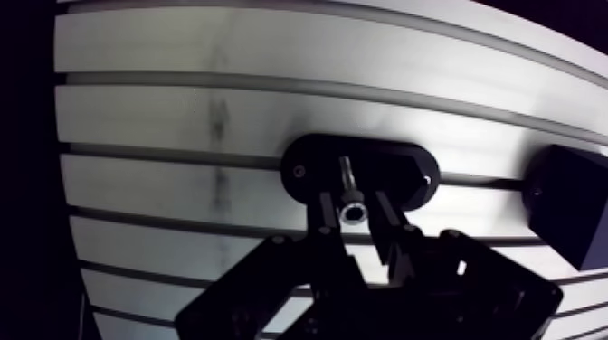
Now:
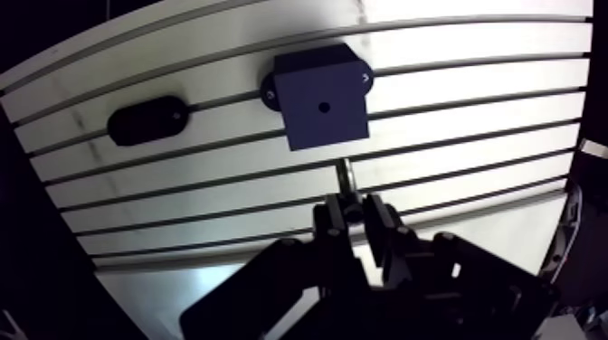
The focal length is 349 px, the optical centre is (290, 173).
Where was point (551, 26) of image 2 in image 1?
out of view
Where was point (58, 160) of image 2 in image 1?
[125, 179]
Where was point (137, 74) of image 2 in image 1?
[384, 88]
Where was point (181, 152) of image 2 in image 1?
hidden
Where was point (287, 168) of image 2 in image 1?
hidden
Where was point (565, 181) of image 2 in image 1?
out of view
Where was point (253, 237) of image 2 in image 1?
out of view
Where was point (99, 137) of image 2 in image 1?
[246, 170]
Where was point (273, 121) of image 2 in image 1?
[513, 226]
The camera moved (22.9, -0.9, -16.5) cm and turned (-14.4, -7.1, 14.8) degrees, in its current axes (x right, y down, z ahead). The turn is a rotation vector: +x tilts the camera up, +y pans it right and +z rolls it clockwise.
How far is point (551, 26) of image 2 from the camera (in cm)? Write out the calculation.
In image 1: out of view, so can't triangulate
Depth by eye ≈ 30.7 cm
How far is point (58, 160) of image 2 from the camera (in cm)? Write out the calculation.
In image 1: (125, 179)
Lens distortion: too large to triangulate
Depth by eye ≈ 39.8 cm
